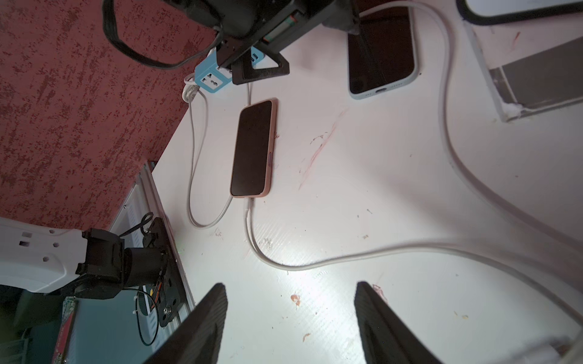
### Along whichever side is longest, how long is the phone at pixel <256, 133>?
14.8 centimetres.

### Guess how far the blue power strip is from the lens.
42.3 centimetres.

